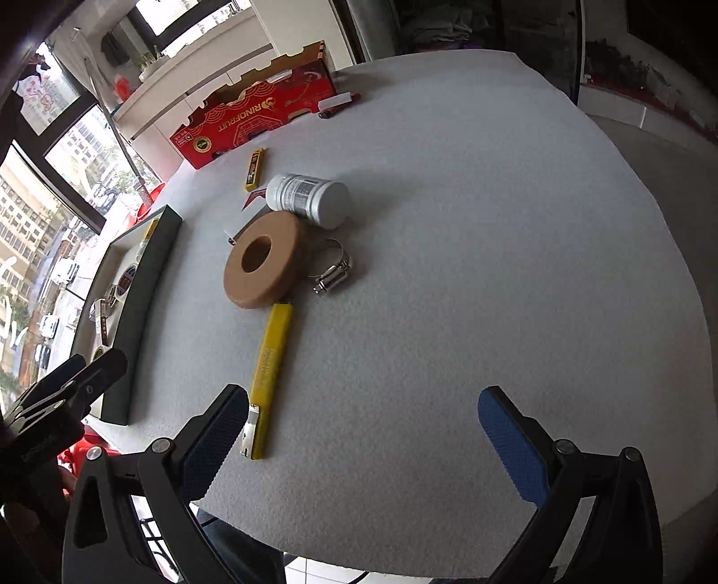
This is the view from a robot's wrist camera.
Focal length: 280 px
The distance between the lens and the hose clamp @ (x=334, y=267) is 18.7 centimetres.
The vector from the long yellow utility knife @ (x=269, y=378) to the surface at (x=292, y=320) has a length of 4.5 centimetres.
From where the picture was taken, the long yellow utility knife @ (x=269, y=378) is about 17.1 centimetres away.
In the comparison between the surface at (x=255, y=91) and the surface at (x=331, y=243), the closer to the camera is the surface at (x=331, y=243).
The surface at (x=291, y=340) is at a depth of 18.7 centimetres.
The camera is separated from the surface at (x=292, y=320) by 19.4 centimetres.
The Euclidean distance from the hose clamp @ (x=334, y=267) to the surface at (x=425, y=209) measures 8.6 centimetres.
